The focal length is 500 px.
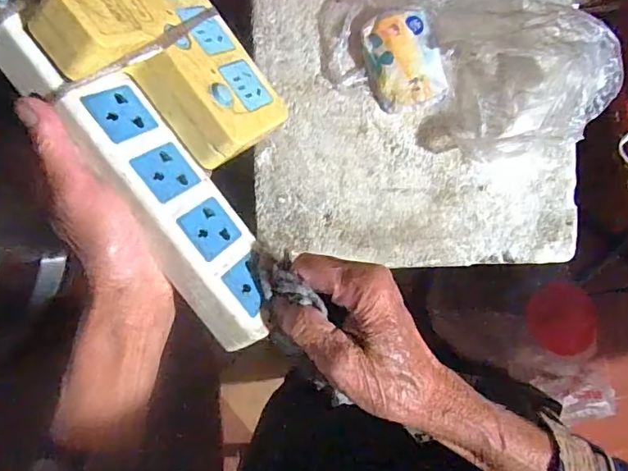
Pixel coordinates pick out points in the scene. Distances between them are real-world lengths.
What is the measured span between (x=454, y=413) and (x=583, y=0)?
2.256ft

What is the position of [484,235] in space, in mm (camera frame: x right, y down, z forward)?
(149, 0, 432)

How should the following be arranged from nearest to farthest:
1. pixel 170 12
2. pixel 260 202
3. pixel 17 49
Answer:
pixel 17 49
pixel 170 12
pixel 260 202

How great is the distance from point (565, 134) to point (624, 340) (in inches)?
45.98

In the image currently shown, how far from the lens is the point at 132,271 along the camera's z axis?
274 millimetres

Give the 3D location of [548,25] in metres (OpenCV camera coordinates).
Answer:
(0.172, -0.154, 0.355)

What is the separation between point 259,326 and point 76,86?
164mm

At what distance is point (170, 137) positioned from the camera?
30.1cm

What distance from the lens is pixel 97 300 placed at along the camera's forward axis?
0.890 ft

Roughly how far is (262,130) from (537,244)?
0.882ft

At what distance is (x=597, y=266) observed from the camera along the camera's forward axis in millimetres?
941

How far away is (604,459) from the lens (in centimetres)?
29.7

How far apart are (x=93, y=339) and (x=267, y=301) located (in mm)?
96

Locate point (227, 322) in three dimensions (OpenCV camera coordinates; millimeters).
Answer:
(-49, 49, 286)

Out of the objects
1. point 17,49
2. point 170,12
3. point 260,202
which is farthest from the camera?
point 260,202

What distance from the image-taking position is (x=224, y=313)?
11.20 inches

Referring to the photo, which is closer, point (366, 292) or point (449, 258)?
point (366, 292)

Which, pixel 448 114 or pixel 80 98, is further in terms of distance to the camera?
pixel 448 114

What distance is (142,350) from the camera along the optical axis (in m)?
0.29

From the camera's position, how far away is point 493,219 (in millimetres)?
432

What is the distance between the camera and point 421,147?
426 millimetres

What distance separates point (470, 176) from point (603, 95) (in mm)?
119

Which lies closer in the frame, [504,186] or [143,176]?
[143,176]
